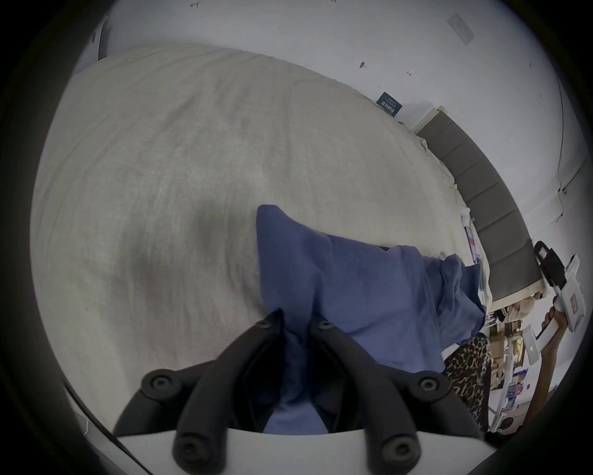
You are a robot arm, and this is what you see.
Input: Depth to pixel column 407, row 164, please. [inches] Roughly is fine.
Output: 16 in
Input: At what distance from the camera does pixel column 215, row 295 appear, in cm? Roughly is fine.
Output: 10 cm
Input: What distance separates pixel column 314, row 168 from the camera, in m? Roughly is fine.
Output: 0.19 m
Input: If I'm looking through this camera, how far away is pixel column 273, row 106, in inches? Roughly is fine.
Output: 9 in
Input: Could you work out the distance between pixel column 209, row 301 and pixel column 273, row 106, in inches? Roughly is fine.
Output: 11 in
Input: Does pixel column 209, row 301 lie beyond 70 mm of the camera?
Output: yes
